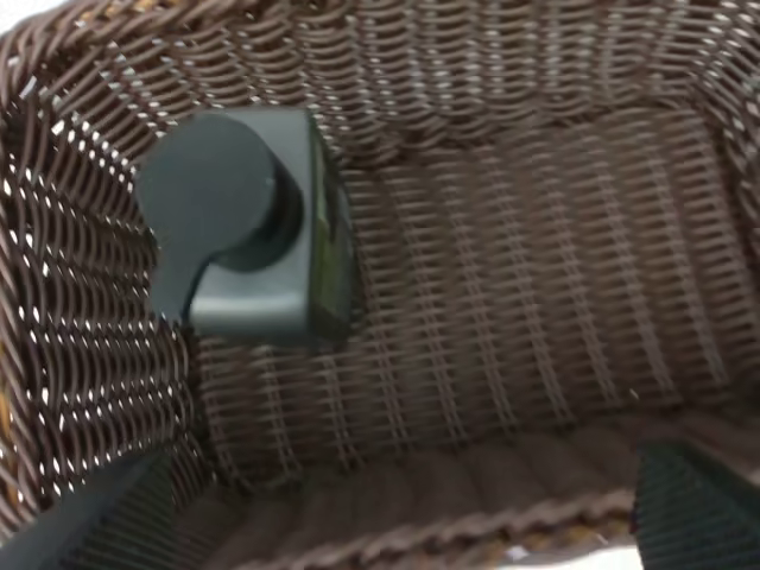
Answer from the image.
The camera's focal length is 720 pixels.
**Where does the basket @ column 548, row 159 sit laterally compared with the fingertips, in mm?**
right by 65

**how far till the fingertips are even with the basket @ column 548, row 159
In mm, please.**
197

